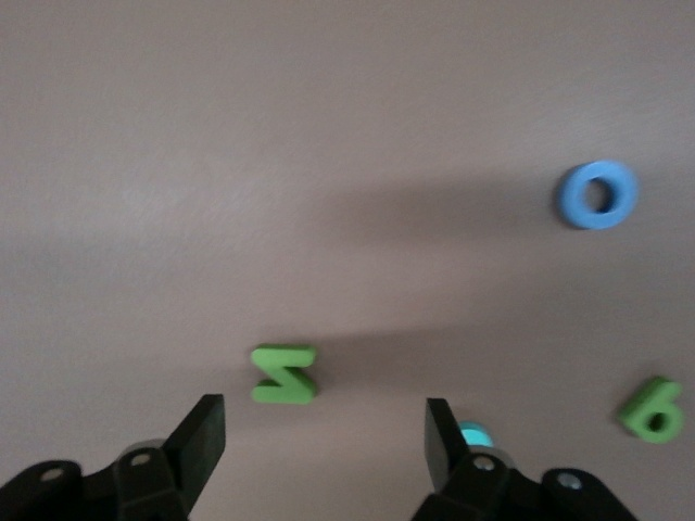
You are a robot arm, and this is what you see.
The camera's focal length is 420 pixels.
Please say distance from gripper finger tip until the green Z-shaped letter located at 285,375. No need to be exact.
It's 60 millimetres.
